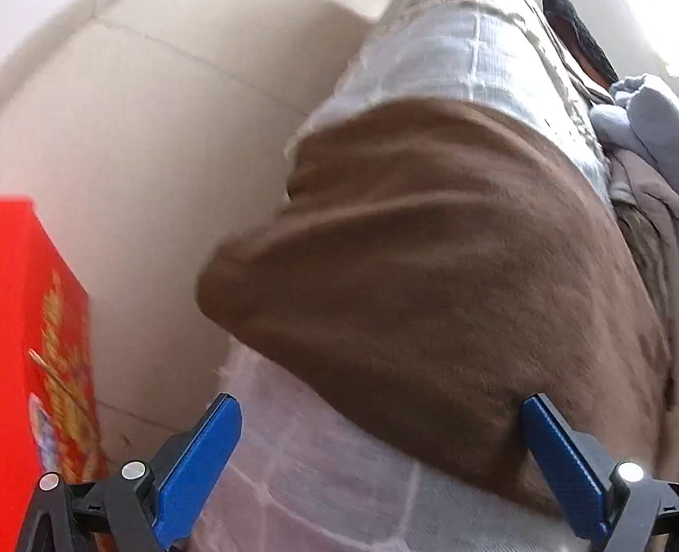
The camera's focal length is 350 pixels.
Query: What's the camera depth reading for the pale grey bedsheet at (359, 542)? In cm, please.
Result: Around 8.4 cm.
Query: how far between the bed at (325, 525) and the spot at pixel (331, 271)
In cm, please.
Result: Around 8.4 cm.
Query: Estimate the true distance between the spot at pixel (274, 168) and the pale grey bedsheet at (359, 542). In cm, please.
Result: Around 58.8 cm.
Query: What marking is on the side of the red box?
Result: It has gold-coloured markings on its side.
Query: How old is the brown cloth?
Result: Can't tell from the photo.
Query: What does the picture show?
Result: A gripper with blue pads is over a brown cloth lying on a pale checked sheet, with a red box at the left, a tiled floor, and more fabric at the right.
